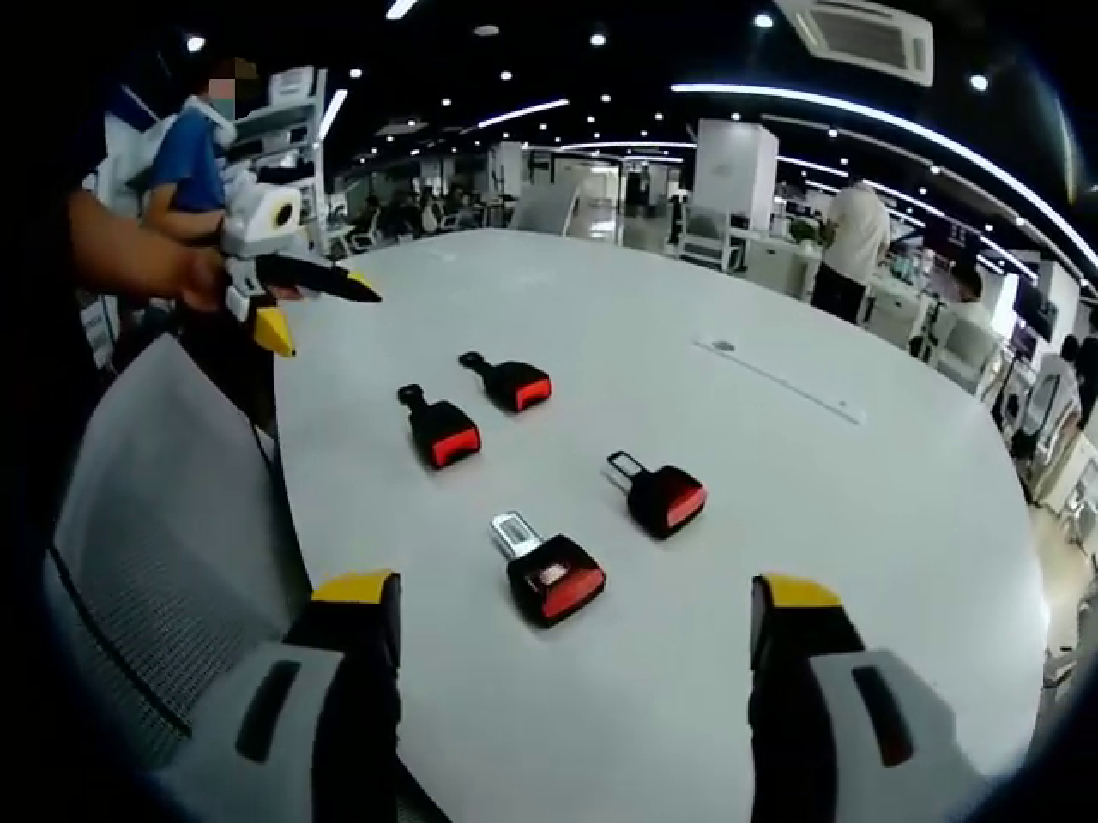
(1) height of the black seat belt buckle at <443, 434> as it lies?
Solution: 3.1 cm
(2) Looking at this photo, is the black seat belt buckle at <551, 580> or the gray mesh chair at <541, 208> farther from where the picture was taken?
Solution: The gray mesh chair
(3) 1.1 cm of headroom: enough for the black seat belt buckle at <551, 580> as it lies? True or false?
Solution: False
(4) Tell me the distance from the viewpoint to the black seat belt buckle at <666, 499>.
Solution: 24.8 cm
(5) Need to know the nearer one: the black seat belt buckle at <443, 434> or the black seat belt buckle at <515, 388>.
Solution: The black seat belt buckle at <443, 434>
